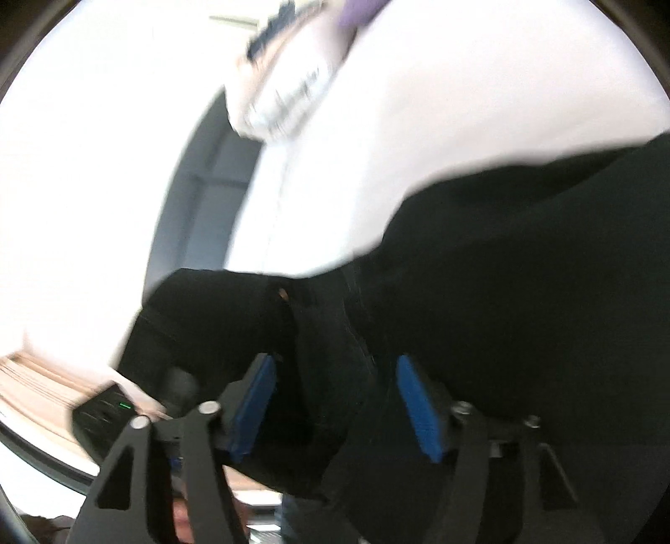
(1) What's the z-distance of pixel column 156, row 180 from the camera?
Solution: About 1.46 meters from the camera.
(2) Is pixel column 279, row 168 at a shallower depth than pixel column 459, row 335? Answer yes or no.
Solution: No
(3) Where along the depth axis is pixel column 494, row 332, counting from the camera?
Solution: Depth: 0.09 meters.
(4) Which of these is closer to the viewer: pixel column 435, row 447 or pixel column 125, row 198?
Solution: It's pixel column 435, row 447.
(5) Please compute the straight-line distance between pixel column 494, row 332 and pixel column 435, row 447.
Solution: My estimate is 0.05 meters.
